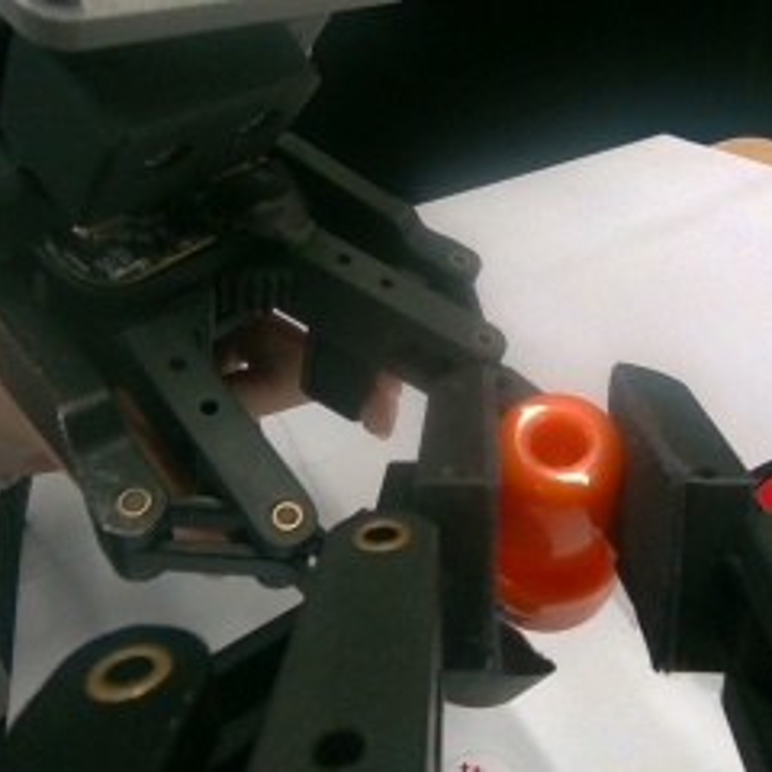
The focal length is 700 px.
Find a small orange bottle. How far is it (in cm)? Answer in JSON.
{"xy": [554, 432], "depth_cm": 9.5}
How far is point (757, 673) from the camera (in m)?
0.070
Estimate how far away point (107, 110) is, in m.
0.092
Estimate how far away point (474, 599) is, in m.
0.074
